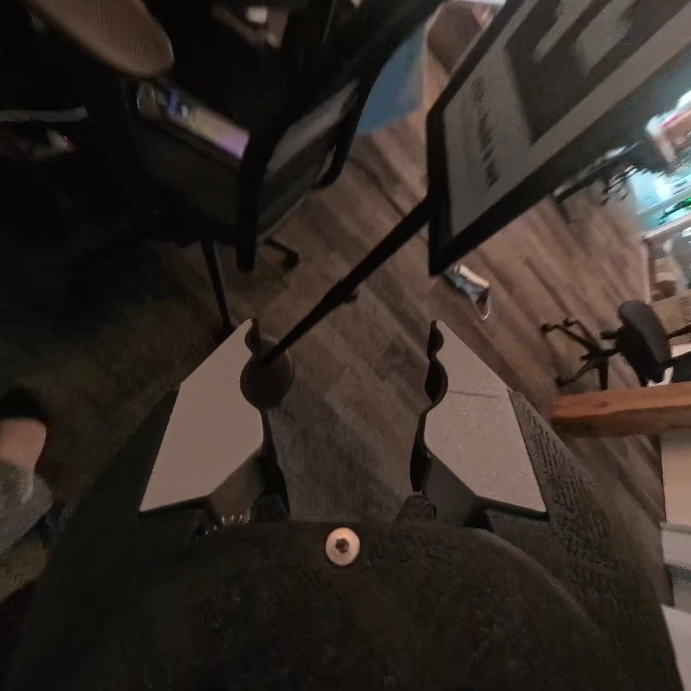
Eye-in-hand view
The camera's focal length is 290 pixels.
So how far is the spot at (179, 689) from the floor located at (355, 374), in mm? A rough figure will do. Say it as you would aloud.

one thousand one hundred twenty-nine millimetres

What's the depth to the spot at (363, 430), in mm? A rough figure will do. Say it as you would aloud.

one thousand one hundred two millimetres

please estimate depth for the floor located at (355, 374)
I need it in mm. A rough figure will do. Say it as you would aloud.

one thousand one hundred sixty-one millimetres

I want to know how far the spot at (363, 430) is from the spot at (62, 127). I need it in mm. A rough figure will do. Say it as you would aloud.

one thousand two hundred sixty-five millimetres

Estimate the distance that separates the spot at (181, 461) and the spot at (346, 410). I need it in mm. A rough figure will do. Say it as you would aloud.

one thousand forty-eight millimetres

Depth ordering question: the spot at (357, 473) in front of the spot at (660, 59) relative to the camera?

nope

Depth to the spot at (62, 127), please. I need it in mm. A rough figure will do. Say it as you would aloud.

seven hundred seventy-three millimetres

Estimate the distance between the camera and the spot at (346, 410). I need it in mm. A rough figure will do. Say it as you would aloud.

one thousand ninety-four millimetres

